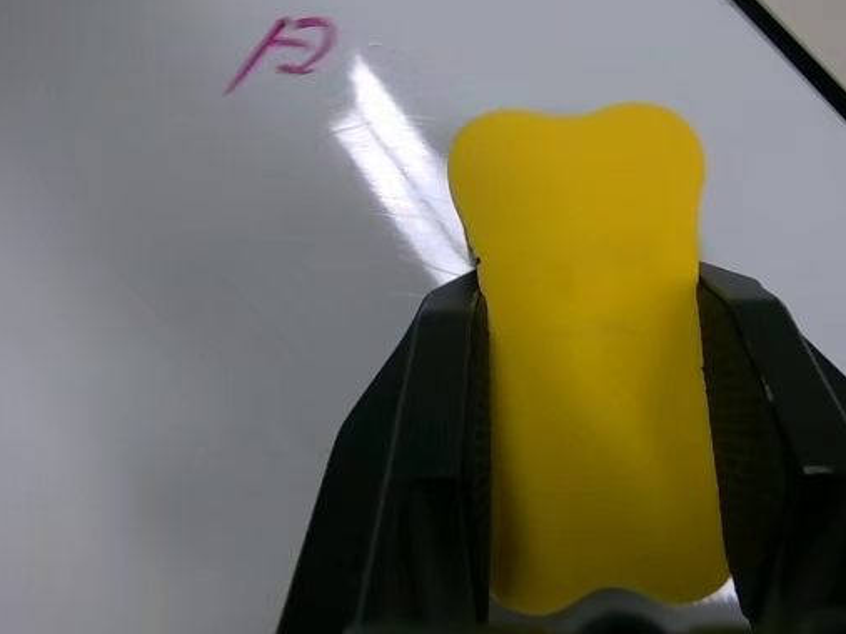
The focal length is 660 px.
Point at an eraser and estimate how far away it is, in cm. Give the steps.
Location: (584, 334)
Edges: (573, 116), (602, 587)
Size in pixels = sqrt((602 - 573)^2 + (587 - 116)^2) = 472 px
True size: about 6.6 cm
Distance = focal length * true size / size in pixels = 660 * 6.6 / 472 = 9.2 cm
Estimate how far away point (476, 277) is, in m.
0.097
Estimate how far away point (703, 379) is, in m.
0.087
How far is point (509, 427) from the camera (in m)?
0.085
